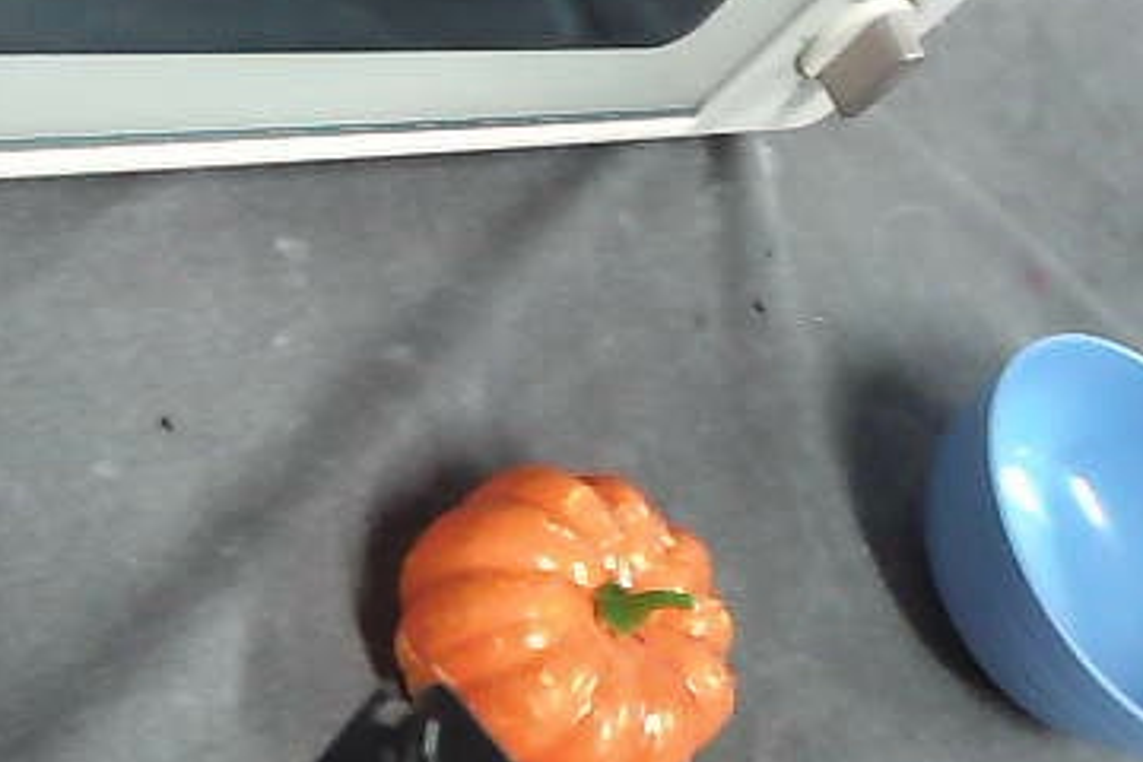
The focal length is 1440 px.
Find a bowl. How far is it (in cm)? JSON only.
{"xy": [1122, 576], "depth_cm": 49.4}
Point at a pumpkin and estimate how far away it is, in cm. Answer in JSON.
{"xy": [569, 614], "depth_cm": 33.2}
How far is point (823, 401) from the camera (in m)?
0.481
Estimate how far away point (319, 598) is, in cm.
36.0
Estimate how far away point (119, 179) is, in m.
0.389
